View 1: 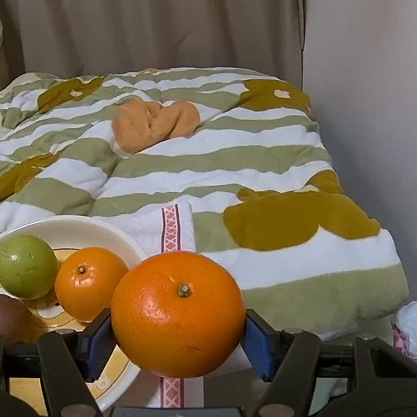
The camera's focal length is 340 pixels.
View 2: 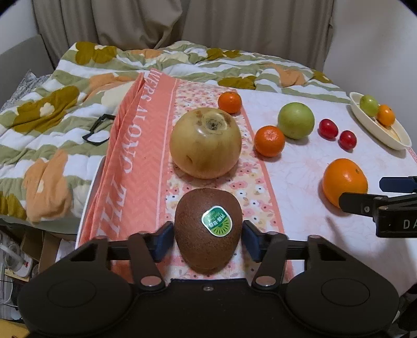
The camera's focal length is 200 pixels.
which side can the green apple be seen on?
Right.

